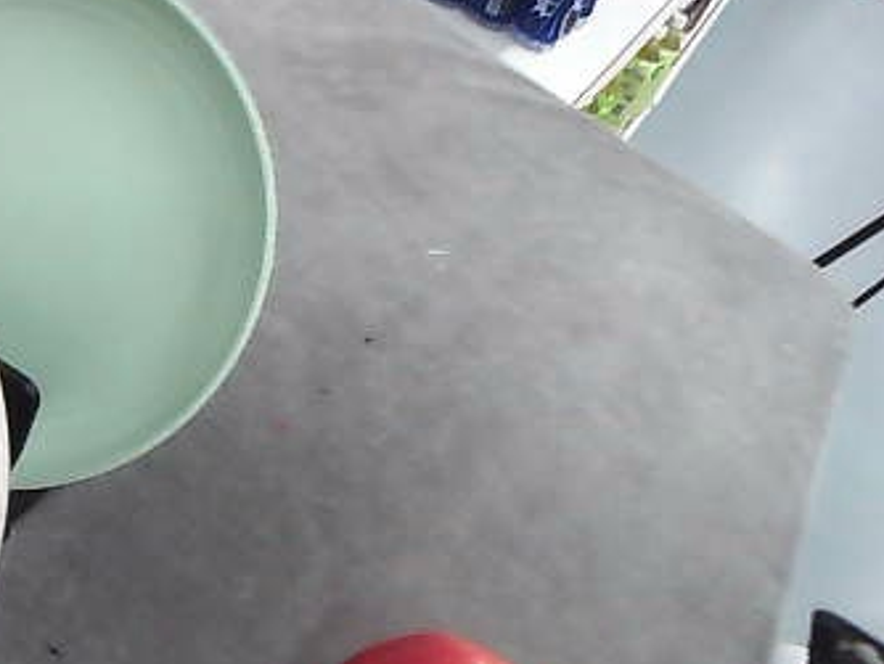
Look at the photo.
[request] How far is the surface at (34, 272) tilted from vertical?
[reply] 39°
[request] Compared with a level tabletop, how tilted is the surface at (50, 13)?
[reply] 74°
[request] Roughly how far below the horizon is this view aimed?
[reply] 36°
